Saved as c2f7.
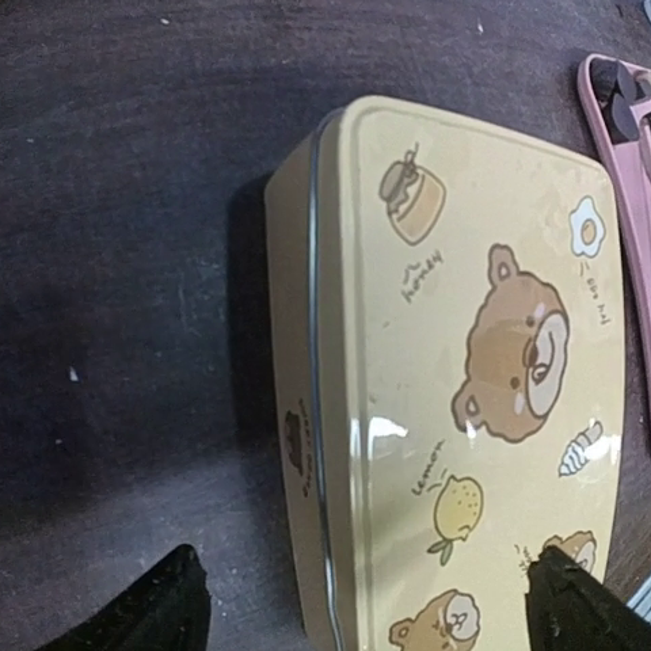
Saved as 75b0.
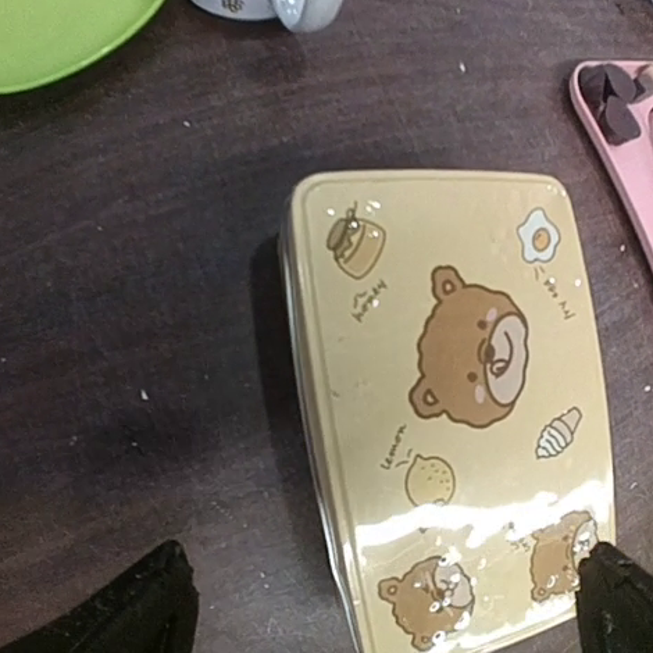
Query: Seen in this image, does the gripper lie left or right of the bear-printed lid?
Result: left
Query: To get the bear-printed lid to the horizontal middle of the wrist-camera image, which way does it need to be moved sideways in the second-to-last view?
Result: left
